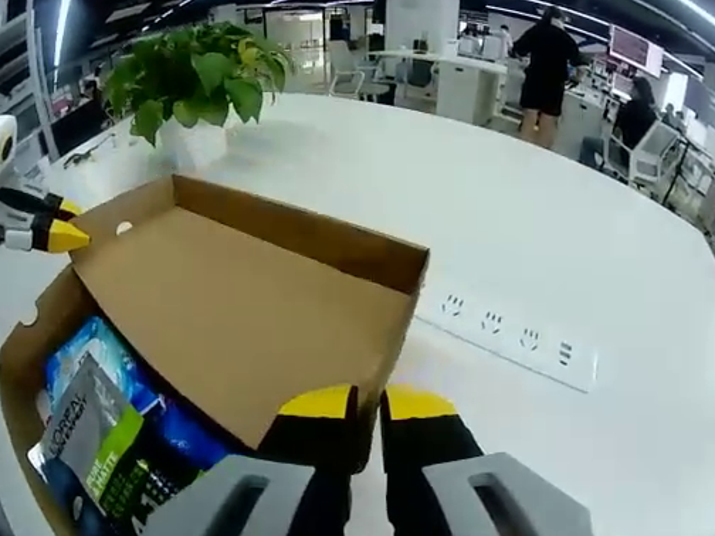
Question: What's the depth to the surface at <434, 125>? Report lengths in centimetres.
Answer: The range from the camera to the surface at <434, 125> is 65.5 centimetres.

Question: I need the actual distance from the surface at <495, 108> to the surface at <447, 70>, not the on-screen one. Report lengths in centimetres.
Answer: The 3D distance between the surface at <495, 108> and the surface at <447, 70> comes to 65.8 centimetres.

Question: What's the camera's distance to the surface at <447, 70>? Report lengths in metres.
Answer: The distance between the lens and the surface at <447, 70> is 2.253 metres.

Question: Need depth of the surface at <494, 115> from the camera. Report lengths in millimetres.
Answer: In this image, the depth of the surface at <494, 115> is roughly 2612 millimetres.

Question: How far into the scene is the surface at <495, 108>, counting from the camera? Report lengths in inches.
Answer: The z-distance from the camera to the surface at <495, 108> is 98.1 inches.

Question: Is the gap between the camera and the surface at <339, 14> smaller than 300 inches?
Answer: Yes

